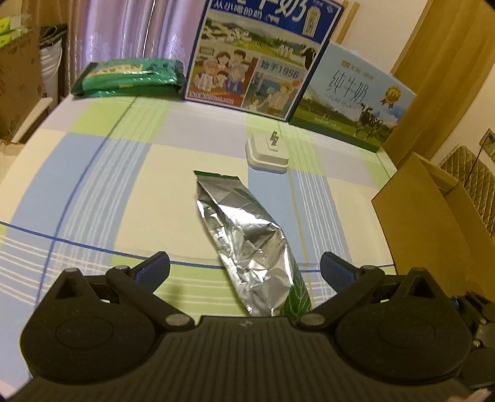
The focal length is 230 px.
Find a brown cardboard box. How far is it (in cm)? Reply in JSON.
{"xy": [433, 223], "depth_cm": 24.4}
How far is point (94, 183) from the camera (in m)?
0.236
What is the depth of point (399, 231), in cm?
31.1
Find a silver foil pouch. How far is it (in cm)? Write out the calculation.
Position in the image: (247, 241)
Endpoints: (219, 256), (280, 228)
Apparent size = sqrt((280 - 219)^2 + (256 - 228)^2) = 67 px
Actual size ≈ 6.5 cm
Depth = focal length * actual size / apparent size = 230 * 6.5 / 67 = 22.3 cm
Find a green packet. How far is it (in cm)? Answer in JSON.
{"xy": [130, 77], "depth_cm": 34.0}
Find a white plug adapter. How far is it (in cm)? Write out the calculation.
Position in the image: (267, 151)
Endpoints: (245, 155), (288, 151)
Apparent size = sqrt((288 - 245)^2 + (155 - 151)^2) = 43 px
Actual size ≈ 6.6 cm
Depth = focal length * actual size / apparent size = 230 * 6.6 / 43 = 35.3 cm
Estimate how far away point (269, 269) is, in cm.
19.9
